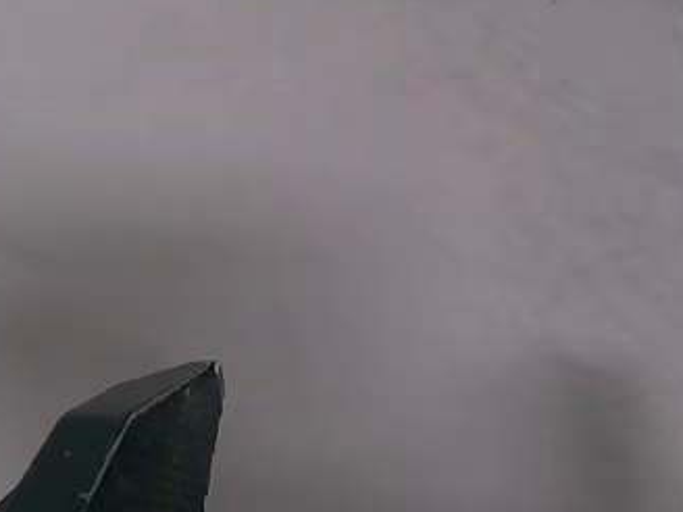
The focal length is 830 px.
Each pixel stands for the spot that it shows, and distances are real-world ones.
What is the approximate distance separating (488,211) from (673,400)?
45 millimetres

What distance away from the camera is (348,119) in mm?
159

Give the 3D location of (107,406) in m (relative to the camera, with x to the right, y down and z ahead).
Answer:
(-0.022, 0.014, 0.078)

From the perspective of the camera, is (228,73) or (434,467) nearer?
(434,467)

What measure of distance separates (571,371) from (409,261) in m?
0.033

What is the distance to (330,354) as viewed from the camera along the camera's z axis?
132 mm

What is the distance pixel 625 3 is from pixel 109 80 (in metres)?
0.105

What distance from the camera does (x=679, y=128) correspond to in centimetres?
15.0

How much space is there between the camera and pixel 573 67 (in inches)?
6.30

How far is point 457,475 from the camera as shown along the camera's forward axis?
11.9 cm

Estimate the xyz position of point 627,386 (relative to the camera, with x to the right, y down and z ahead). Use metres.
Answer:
(0.045, 0.020, 0.125)

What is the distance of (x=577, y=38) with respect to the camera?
6.44 inches

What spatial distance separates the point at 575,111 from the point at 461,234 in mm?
35

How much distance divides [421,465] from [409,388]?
0.042ft

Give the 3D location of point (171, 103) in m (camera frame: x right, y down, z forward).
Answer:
(-0.032, -0.029, 0.163)

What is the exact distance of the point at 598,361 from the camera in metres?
0.128

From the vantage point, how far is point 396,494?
0.118 meters

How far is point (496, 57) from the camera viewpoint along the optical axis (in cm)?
16.3

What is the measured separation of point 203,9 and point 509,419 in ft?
0.350
